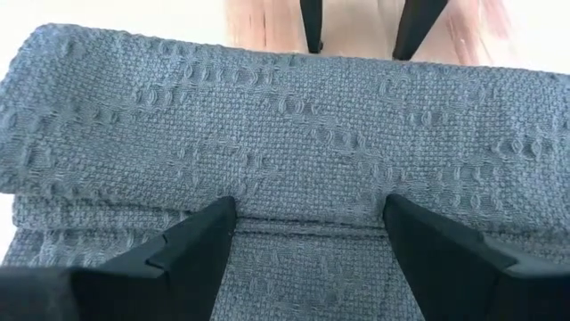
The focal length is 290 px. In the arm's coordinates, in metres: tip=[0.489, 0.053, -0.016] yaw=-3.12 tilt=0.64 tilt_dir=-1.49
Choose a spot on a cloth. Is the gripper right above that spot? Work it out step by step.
Cloth: pixel (155, 125)
Where the gripper would land: (313, 215)
Gap right in the image ~ -0.066 m
Gap up in the image ~ 0.037 m
Image right, in the arm's axes = (cos(yaw), sin(yaw)) = (cos(-3.12), sin(-3.12)) = (-1.000, -0.022)
Image up, in the arm's axes = (-sin(yaw), cos(yaw)) = (0.022, -1.000)
Move = gap right * image right + gap up * image up = -0.066 * (-1.000, -0.022) + 0.037 * (0.022, -1.000) = (0.067, -0.036) m
Target = tip + move = (0.489, 0.053) + (0.067, -0.036) = (0.556, 0.017) m
Distance to move = sqrt(0.067**2 + (-0.036)**2) = 0.076 m
Lined up (within 0.02 m)? 0.076 >= 0.02, so no
